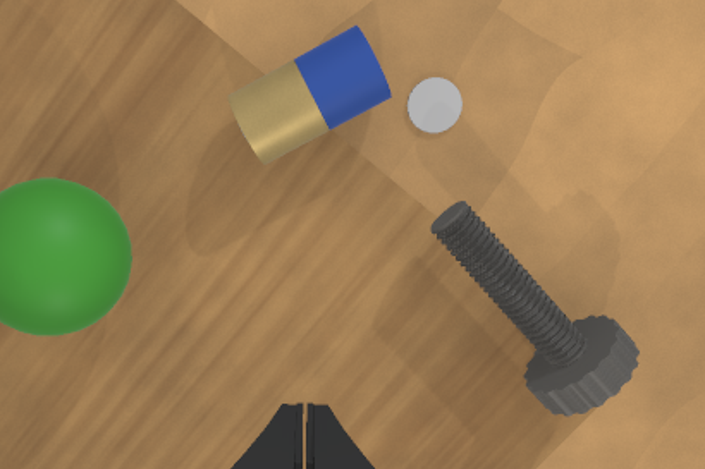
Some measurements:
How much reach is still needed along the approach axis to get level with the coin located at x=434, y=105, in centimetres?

20 centimetres from the fingertips.

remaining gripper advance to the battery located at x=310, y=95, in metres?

0.17 metres forward.

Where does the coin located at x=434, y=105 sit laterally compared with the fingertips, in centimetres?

It comes to 6 centimetres right.

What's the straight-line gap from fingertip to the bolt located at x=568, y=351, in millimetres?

About 206 millimetres straight-line.

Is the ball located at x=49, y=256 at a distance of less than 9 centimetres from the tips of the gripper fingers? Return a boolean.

false

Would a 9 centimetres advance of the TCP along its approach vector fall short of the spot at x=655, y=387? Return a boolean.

true

